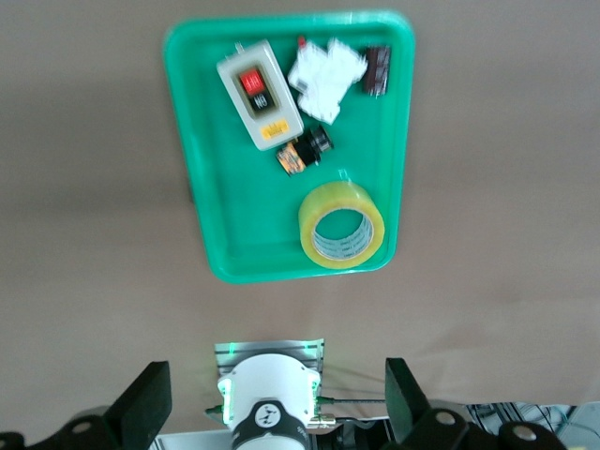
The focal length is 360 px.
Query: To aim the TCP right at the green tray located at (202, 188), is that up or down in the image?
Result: Up.
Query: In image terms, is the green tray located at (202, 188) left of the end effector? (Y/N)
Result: Y.
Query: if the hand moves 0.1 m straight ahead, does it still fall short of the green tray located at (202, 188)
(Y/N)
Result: Y.
